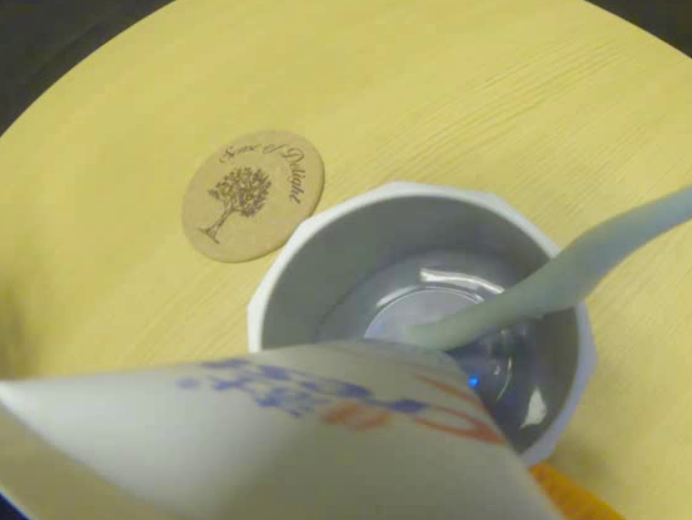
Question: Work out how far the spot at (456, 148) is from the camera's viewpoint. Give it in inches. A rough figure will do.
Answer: about 9in

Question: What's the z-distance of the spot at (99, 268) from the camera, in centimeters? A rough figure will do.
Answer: about 26cm

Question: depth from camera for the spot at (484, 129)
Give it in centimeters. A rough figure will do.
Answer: about 22cm

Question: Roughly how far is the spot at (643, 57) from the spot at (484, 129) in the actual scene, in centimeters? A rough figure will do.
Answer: about 17cm

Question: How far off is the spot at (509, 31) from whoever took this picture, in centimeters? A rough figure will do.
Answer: about 26cm

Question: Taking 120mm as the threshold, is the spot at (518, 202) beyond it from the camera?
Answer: yes

